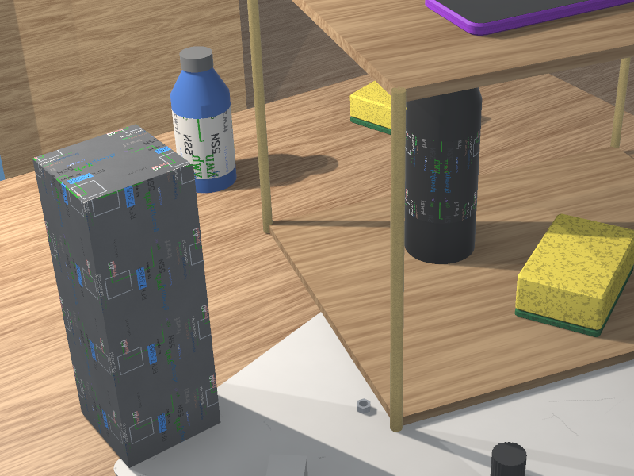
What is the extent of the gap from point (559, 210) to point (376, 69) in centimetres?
38.7

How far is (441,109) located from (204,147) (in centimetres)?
27.1

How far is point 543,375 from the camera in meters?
0.801

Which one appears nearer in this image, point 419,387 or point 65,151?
point 65,151

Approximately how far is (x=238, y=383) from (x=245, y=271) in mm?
149

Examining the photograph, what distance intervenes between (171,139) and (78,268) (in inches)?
19.18

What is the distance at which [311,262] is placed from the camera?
935mm

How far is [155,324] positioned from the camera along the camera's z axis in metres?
0.706

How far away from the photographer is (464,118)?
85.7 centimetres

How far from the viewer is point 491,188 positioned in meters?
1.030

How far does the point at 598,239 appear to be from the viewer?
0.881 metres

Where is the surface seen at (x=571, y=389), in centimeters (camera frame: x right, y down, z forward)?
(18.4, 10.9, 79.9)

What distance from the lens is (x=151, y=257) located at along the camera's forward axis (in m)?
0.681

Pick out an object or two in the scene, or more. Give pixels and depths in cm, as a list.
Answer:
- nut (363, 405): 79.1 cm
- box (131, 289): 68.2 cm

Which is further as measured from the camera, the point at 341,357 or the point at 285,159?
the point at 285,159

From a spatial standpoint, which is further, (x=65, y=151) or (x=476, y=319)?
(x=476, y=319)

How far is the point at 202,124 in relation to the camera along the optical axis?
1.020 meters

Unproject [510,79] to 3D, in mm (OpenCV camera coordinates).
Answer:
(115, -94, 658)
